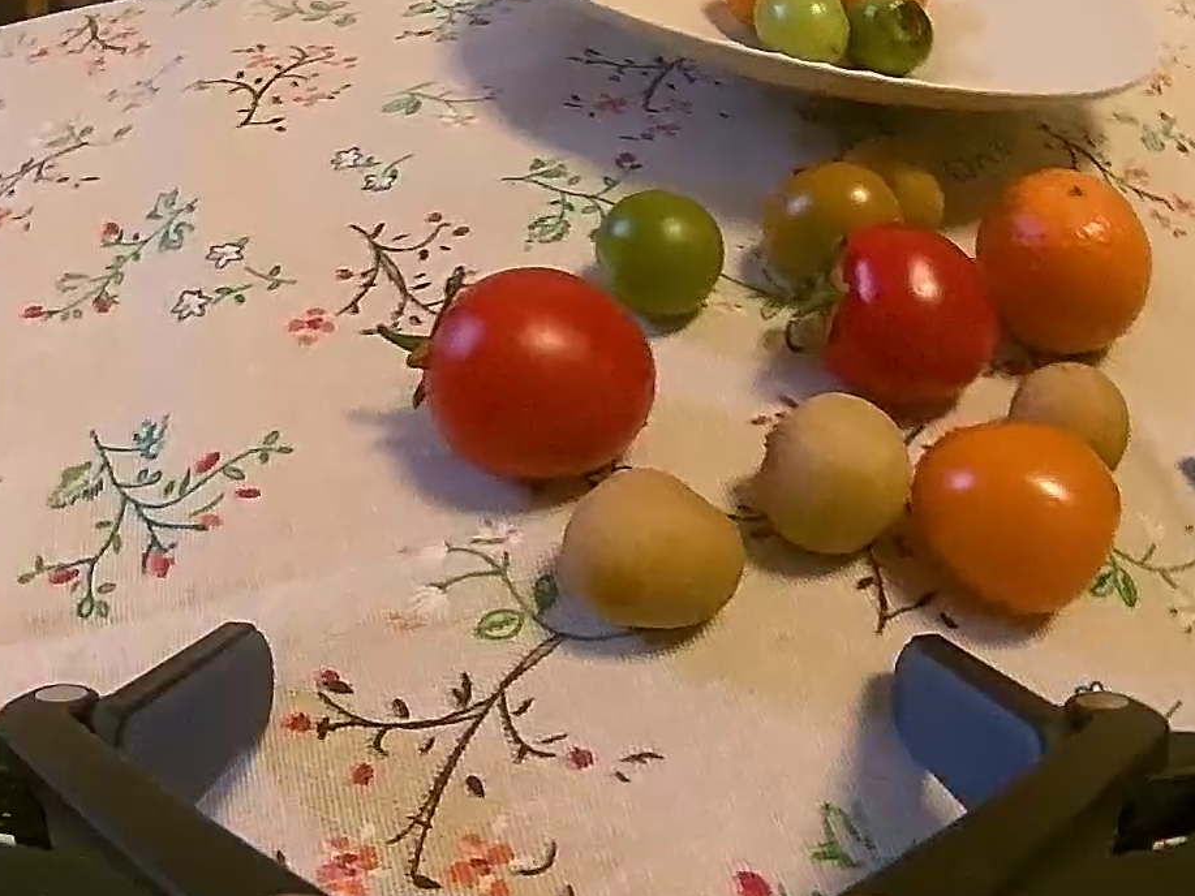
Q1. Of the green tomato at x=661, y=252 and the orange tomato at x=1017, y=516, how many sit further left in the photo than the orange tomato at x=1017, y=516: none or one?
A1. one

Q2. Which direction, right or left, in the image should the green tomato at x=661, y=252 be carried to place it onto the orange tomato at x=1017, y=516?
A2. right

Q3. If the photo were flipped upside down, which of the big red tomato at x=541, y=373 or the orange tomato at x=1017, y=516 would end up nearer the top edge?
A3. the orange tomato

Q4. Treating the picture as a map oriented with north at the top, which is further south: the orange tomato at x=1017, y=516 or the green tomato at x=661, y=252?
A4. the orange tomato

